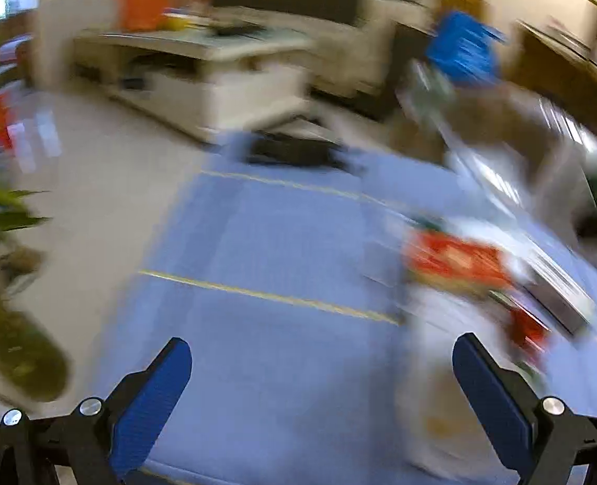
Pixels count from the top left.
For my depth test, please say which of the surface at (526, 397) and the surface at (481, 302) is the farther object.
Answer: surface at (481, 302)
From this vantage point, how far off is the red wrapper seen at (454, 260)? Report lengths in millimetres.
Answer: 272
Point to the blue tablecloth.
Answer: (266, 245)
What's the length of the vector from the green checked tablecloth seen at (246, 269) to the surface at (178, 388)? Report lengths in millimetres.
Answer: not found
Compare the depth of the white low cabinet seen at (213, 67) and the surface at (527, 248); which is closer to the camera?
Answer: surface at (527, 248)
